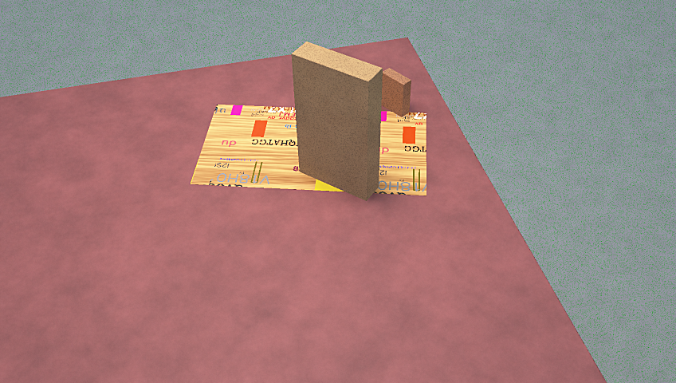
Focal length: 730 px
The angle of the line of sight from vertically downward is 46 degrees.
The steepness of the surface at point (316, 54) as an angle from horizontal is 0 degrees.
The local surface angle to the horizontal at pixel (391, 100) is 90 degrees.
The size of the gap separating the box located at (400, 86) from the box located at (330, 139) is 6.8 inches.
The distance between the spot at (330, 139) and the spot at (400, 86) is 8.4 inches.
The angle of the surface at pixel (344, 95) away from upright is 0 degrees.
